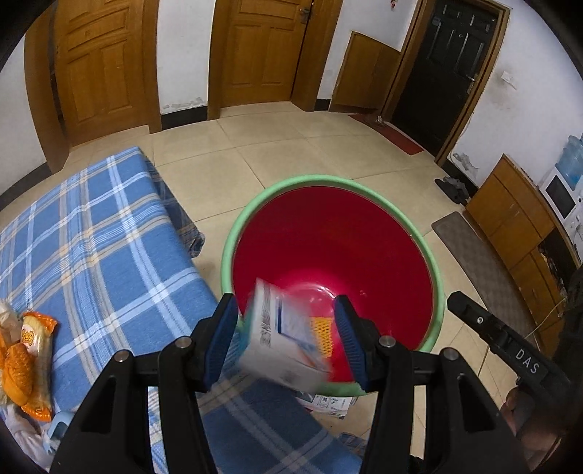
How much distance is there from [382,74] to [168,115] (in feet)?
6.773

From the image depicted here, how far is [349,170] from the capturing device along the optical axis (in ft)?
4.278

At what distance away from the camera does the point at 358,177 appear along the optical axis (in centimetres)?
127.8

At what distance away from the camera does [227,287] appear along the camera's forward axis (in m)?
0.193

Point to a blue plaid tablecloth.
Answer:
(95, 248)

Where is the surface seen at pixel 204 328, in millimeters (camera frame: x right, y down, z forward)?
(-35, 36, 82)

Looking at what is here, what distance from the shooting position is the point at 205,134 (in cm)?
130.6

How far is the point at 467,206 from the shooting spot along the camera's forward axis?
1.251 metres

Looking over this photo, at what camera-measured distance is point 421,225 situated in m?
1.117

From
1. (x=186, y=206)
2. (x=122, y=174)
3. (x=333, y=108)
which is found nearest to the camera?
(x=122, y=174)

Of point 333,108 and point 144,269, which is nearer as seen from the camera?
point 144,269

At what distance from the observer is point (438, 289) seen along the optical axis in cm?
20.5

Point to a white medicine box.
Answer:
[281, 343]

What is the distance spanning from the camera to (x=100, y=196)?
7.38 inches

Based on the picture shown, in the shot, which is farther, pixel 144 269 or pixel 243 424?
pixel 144 269

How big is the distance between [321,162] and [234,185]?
1.877ft

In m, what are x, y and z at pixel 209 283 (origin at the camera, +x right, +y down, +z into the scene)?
(-0.276, 0.144, 0.734)

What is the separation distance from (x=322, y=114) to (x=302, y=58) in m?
0.589

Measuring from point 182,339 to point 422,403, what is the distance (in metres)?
0.887
